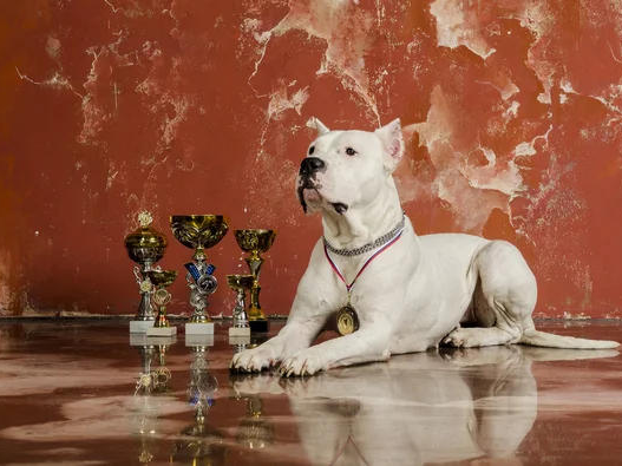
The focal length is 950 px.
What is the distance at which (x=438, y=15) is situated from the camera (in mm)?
6229

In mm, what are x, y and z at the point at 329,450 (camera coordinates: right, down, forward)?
(41, 470, 2060)

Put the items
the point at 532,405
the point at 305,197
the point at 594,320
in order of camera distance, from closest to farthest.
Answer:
the point at 532,405, the point at 305,197, the point at 594,320

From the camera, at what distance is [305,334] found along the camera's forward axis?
381cm

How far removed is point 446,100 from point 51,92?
2676mm

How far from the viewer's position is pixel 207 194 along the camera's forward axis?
20.9 ft

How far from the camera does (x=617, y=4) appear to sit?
20.2 feet

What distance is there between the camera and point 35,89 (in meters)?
6.52

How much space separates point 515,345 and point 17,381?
7.77ft

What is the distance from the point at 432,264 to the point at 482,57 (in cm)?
246

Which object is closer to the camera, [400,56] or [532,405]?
[532,405]

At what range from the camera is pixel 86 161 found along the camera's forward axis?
21.2 feet

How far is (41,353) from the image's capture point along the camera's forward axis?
4158 mm

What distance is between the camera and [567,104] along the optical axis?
20.1ft

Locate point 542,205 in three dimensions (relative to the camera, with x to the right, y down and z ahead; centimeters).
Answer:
(149, -17, 611)

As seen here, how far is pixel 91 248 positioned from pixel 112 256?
0.16 meters

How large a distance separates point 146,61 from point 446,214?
226 centimetres

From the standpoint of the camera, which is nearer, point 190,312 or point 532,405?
point 532,405

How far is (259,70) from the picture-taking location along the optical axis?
6.35 meters

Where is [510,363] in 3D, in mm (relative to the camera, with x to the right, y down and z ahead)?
(779, 512, 3713)

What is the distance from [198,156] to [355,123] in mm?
1073

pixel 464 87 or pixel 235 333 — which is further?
pixel 464 87

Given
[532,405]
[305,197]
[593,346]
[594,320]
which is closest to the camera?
[532,405]
